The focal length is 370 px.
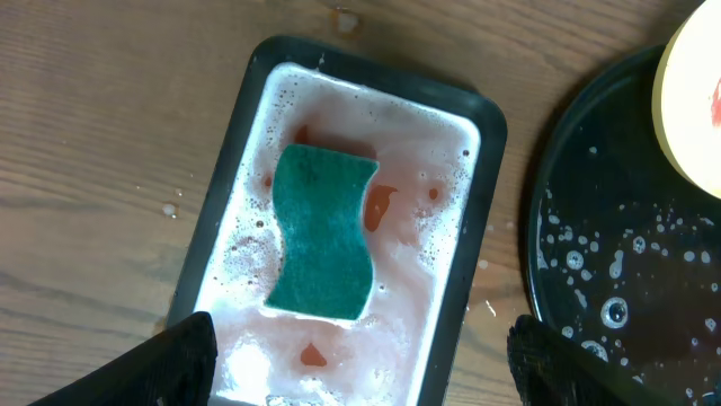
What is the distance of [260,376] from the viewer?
0.27 meters

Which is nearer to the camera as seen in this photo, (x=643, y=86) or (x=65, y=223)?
(x=65, y=223)

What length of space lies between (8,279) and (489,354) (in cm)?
35.7

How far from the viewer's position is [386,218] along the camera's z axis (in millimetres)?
283

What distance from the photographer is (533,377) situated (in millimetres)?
84

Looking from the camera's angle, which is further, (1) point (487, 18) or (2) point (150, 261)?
(1) point (487, 18)

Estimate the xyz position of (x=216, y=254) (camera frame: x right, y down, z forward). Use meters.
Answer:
(-0.108, 0.037, 0.269)

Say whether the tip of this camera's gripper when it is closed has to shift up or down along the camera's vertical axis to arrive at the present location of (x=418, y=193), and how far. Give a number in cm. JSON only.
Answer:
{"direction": "up", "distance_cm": 4.2}

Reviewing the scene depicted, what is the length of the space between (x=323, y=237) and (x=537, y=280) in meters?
0.17

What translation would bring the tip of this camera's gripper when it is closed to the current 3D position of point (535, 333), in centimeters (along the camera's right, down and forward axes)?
(4.0, -0.4, -1.2)

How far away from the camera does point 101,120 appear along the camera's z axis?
0.881 feet

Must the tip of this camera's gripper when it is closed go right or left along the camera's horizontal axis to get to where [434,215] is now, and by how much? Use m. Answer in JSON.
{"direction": "right", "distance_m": 0.057}

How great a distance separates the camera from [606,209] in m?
0.30

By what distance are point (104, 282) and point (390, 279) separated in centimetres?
20.8

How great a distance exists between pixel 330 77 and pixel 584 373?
26.2cm

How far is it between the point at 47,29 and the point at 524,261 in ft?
1.34

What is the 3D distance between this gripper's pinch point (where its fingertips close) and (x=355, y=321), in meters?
0.19

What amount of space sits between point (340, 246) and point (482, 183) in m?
0.12

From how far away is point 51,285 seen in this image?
25.6 cm

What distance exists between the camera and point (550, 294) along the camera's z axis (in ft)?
0.96

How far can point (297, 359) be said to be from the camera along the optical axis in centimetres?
26.9

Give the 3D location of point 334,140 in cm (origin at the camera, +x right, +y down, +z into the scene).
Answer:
(-2.2, -4.9, 28.2)

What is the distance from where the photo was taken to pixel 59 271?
0.26m

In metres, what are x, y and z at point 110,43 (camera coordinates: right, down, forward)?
(-0.191, -0.121, 0.274)

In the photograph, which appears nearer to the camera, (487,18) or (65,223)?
(65,223)
